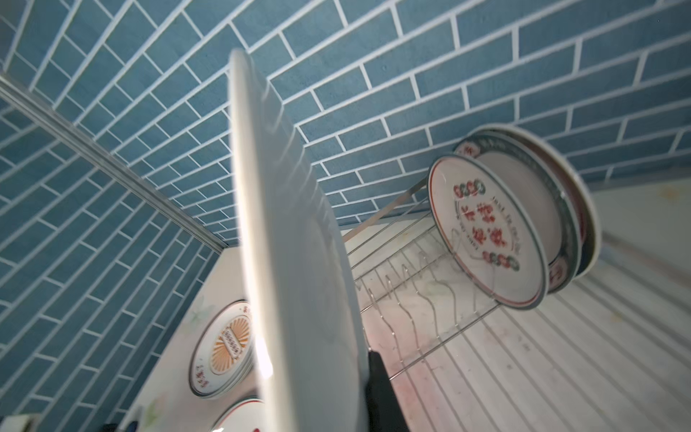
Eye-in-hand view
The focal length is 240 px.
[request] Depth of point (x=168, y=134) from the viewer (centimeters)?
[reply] Looks like 54.7 centimeters.
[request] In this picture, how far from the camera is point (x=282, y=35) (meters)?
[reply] Estimated at 0.348 meters.
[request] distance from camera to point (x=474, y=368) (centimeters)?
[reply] That's 32.2 centimeters.
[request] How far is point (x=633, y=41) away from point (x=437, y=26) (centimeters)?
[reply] About 22.0 centimeters.
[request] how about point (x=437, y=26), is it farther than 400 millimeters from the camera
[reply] No
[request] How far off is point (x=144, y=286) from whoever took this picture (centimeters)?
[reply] Roughly 68.7 centimeters from the viewpoint.
